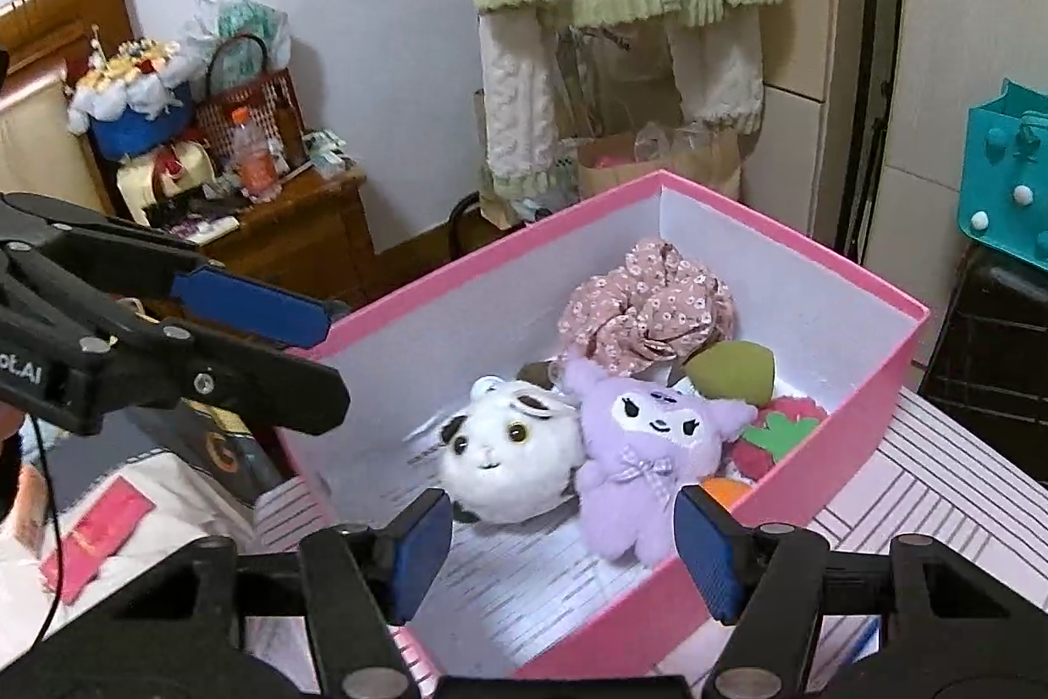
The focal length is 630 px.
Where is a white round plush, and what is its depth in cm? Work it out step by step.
Position in the image: (507, 452)
Edges: (435, 450), (587, 454)
Size in pixels = sqrt((587 - 435)^2 + (454 - 450)^2) = 152 px
Physical size: about 7.9 cm
Depth = focal length * physical size / size in pixels = 630 * 7.9 / 152 = 32.7 cm
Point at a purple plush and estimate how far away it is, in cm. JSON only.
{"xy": [647, 443], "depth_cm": 30.8}
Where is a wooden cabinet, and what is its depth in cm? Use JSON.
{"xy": [291, 231], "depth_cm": 102.1}
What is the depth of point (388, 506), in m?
0.354
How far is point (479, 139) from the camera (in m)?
1.515
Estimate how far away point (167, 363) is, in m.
0.124
